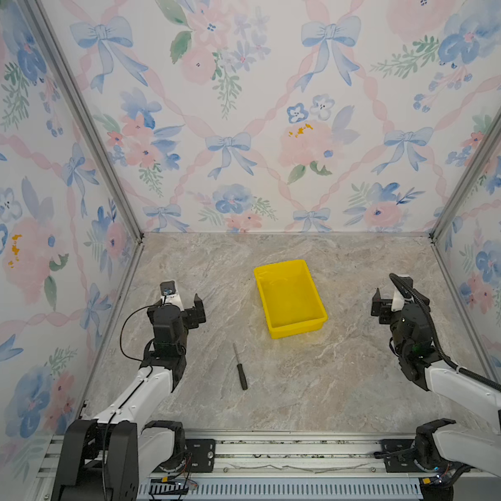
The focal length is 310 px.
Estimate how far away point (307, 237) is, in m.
1.219
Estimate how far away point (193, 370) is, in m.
0.892
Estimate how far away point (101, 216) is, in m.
1.018
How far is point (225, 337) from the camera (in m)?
0.957
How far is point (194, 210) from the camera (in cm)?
117.2
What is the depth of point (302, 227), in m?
1.246
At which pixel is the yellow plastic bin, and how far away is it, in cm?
(297, 308), 100.1 cm
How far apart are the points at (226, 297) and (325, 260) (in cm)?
38.7
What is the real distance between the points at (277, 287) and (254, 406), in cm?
39.2
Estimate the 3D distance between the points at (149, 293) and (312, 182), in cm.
67.6
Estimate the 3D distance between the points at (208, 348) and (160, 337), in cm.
29.9
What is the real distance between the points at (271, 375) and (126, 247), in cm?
74.0
